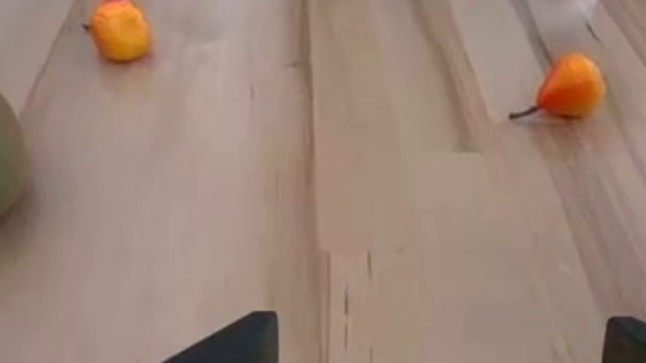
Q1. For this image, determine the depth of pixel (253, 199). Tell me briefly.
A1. 29.1 centimeters or so.

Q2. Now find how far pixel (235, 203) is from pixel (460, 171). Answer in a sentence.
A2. They're about 10.5 centimeters apart.

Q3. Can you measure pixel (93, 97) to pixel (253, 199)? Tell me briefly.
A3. About 10.9 centimeters apart.

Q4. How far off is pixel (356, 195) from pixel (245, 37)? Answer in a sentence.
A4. They're about 14.3 centimeters apart.

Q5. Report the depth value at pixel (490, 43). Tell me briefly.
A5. 40.0 centimeters.

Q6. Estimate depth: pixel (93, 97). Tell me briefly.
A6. Maybe 34.2 centimeters.

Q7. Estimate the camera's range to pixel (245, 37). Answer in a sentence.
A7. It's roughly 39.2 centimeters from the lens.

